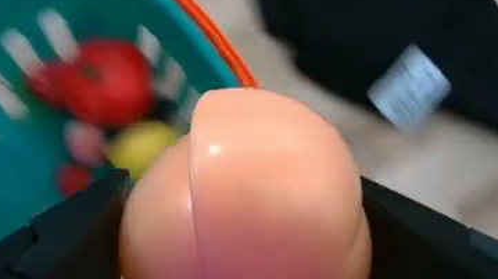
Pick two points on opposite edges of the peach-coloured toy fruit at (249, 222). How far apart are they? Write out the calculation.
Actual size ≈ 4.6 cm
Endpoints: (124, 222), (366, 222)
Apparent size = 366 − 124 = 242 px
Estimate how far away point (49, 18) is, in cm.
30.5
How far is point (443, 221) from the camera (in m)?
0.08
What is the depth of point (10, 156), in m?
0.32
